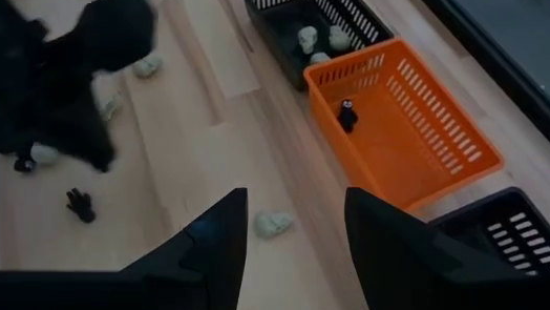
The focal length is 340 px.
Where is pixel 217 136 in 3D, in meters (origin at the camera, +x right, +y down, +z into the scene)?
(-0.058, -0.019, 0.342)

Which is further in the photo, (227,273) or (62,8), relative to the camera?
(62,8)

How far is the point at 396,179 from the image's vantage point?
332 mm

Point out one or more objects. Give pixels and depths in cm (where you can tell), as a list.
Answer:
- black trinket (345, 116)
- pale trinket (275, 223): 29.5 cm

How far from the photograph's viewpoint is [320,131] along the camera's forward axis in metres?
0.353

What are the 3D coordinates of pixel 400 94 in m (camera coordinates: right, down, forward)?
(0.131, -0.064, 0.361)

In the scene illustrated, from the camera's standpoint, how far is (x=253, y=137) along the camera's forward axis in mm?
344

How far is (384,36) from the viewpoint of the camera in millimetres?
350

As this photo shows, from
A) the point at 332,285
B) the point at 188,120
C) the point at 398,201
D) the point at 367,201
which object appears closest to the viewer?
the point at 367,201

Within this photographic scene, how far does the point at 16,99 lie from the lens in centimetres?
16.9

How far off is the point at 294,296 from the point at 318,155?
133mm

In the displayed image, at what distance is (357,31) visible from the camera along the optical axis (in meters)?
0.381

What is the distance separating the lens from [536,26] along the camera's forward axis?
1653 millimetres

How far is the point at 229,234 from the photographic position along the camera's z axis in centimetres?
7.6

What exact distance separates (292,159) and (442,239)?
0.868 feet

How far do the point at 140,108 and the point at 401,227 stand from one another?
327 mm

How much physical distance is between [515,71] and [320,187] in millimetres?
262

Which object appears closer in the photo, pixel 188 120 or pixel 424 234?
pixel 424 234
